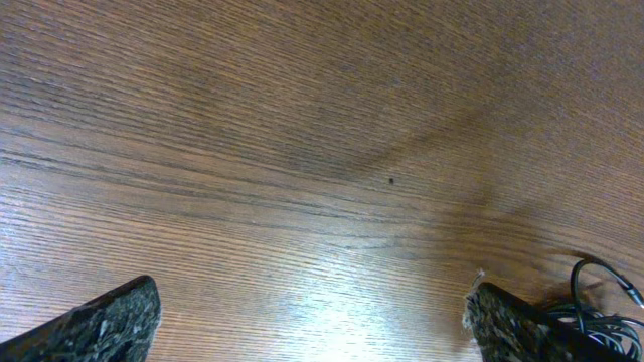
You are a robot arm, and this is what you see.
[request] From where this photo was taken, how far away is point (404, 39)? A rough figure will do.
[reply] 6 inches.
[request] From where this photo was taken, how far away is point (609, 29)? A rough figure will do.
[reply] 7 inches.
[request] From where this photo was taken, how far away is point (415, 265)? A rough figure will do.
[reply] 7 inches.
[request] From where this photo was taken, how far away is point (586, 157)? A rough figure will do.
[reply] 8 inches.
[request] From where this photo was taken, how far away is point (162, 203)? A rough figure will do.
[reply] 6 inches.
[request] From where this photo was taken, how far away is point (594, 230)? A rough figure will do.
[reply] 9 inches.
